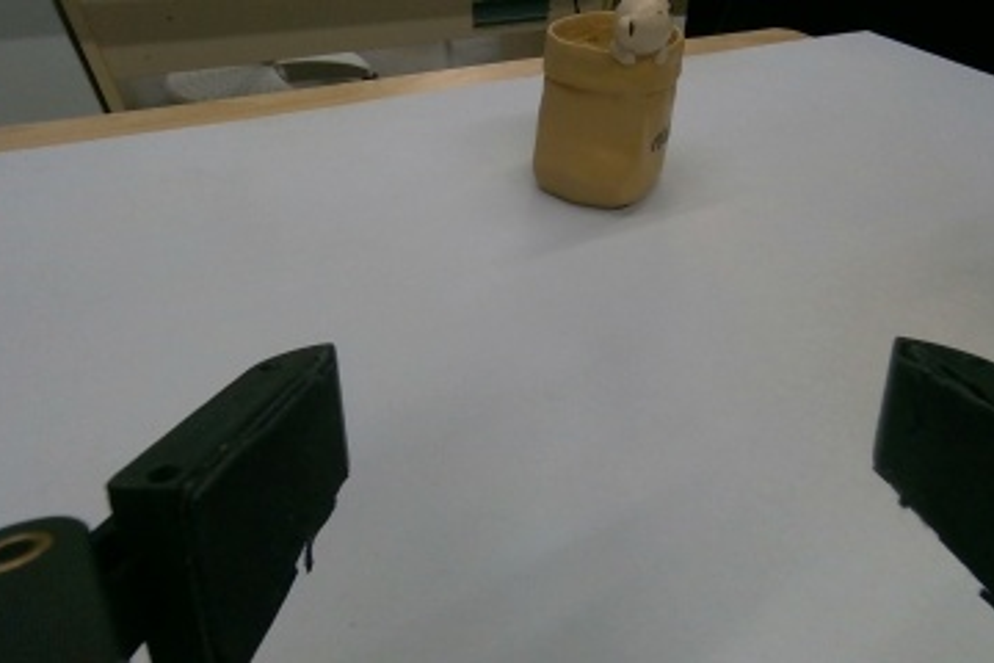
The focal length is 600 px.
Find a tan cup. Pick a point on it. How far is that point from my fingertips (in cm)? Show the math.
Where the fingertips would meet: pixel (598, 371), depth ≈ 11.4 cm
Tan cup: pixel (606, 109), depth ≈ 28.3 cm
Ahead = object depth − fingertip depth = 28.3 − 11.4 = 16.9 cm
Right of the fingertips ≈ 1.8 cm
Down from the fingertips ≈ -11.3 cm
Distance = √(ahead² + right² + down²) = √(16.9² + 1.8² + (-11.3)²) = 20.4 cm
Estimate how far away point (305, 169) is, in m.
0.333
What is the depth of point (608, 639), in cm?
15.6
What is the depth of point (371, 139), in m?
0.365
